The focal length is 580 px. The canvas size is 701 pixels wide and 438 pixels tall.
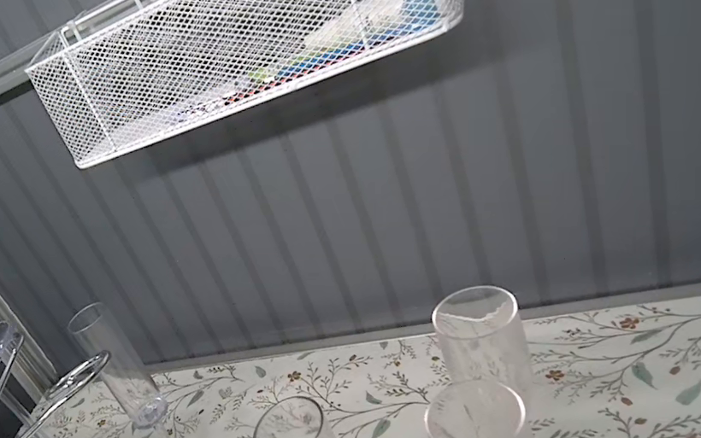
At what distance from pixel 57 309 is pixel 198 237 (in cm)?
32.6

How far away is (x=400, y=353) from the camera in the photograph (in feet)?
2.368

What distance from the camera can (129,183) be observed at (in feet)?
2.404

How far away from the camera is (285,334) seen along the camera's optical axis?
2.734 feet

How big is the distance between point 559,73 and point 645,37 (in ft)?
0.219

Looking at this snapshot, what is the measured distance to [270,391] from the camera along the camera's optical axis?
28.84 inches

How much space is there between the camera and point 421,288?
757 millimetres

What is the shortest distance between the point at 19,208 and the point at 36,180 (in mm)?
68

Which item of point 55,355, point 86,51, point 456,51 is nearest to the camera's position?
point 86,51

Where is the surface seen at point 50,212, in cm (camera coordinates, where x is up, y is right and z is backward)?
(1.2, -43.8, -77.5)

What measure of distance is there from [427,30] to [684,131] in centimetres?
29.6

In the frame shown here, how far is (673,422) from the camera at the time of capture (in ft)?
1.799

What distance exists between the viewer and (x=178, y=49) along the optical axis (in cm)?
52.3

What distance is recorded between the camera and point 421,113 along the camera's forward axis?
644mm

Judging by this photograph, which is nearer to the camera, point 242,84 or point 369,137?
point 242,84

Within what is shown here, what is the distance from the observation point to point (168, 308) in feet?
2.754

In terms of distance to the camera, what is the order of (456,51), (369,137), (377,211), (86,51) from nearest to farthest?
(86,51) < (456,51) < (369,137) < (377,211)

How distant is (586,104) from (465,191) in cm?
13.4

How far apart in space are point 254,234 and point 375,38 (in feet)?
1.095

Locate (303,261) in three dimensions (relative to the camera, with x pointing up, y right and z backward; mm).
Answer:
(-55, -67, -761)

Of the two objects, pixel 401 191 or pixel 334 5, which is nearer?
pixel 334 5

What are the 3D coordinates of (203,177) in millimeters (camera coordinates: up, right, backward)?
(49, -189, -713)
